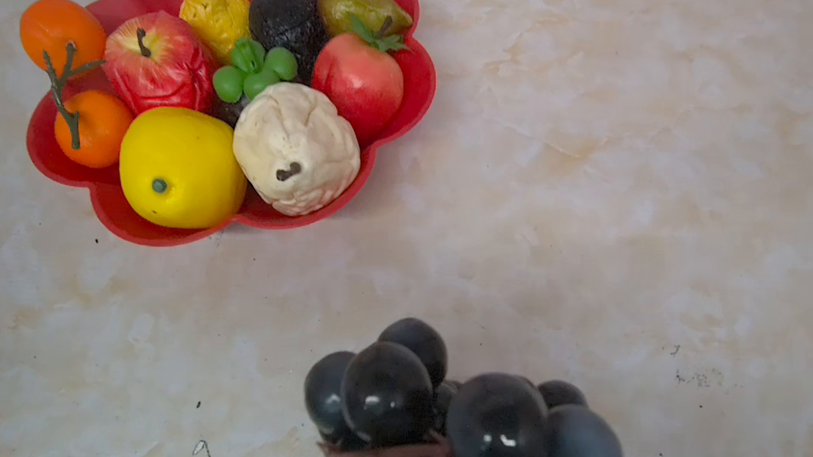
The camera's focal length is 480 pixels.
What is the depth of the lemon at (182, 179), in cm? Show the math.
Actual size ≈ 6.2 cm
Opposite edges: (182, 108), (182, 227)
Size in the image = 227 − 108 = 119 px
Distance from the camera = focal length × actual size ÷ size in the image = 480 × 6.2 ÷ 119 = 25.0 cm
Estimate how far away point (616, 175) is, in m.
0.329
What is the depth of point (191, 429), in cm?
26.2
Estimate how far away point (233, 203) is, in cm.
27.1
